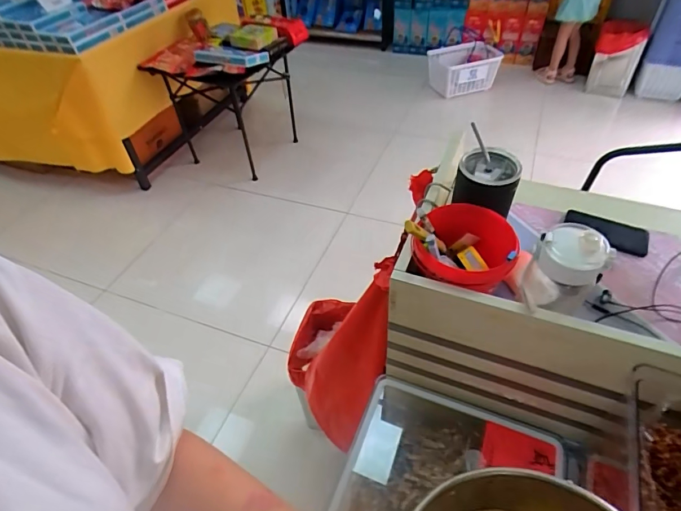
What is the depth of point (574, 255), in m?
0.454
